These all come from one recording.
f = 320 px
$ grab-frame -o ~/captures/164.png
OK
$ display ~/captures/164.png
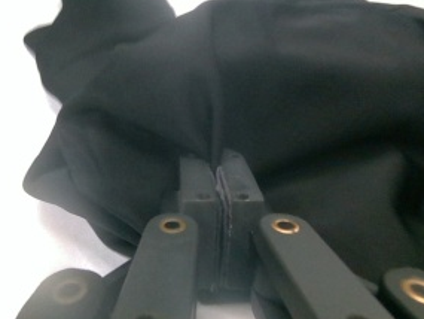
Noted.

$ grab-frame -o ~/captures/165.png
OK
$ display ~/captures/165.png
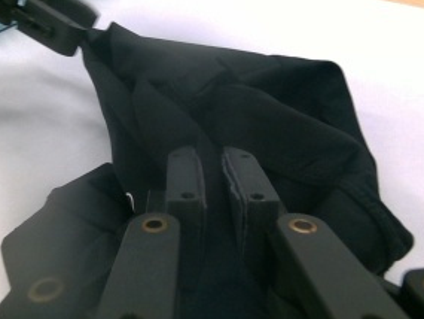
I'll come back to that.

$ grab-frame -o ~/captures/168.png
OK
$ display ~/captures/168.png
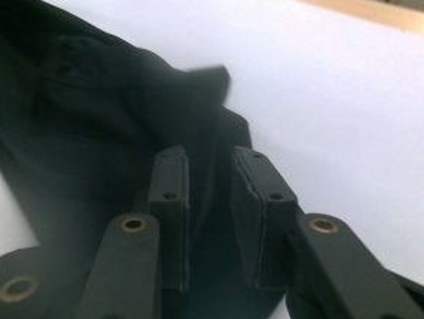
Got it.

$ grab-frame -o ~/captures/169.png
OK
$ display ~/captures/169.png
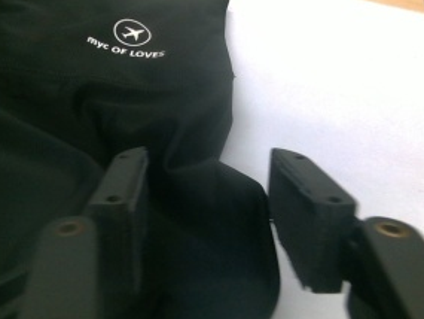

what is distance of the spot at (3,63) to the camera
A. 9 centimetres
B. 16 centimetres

B

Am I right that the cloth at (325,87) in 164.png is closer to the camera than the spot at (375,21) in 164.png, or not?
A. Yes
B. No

A

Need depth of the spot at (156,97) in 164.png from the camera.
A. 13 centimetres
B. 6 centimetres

A

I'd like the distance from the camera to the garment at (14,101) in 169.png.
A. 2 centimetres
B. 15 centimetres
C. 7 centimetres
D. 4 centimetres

B

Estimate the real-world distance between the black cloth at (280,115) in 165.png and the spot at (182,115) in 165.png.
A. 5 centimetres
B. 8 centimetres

A

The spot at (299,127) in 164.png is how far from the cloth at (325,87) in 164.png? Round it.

2 centimetres

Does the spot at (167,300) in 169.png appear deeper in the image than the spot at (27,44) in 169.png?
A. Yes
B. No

B

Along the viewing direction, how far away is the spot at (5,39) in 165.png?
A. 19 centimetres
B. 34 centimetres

B

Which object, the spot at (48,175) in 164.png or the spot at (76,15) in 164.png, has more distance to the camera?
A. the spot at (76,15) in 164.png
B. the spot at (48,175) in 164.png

A

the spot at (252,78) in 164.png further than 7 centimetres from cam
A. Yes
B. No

A

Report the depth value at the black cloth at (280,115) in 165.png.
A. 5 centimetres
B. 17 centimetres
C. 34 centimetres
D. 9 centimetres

B

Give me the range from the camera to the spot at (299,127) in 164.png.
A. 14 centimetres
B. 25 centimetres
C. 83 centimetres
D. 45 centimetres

A

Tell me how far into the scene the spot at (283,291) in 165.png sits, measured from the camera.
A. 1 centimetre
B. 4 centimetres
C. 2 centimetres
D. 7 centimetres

D

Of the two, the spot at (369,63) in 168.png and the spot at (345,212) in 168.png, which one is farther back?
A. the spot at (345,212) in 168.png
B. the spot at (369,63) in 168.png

B

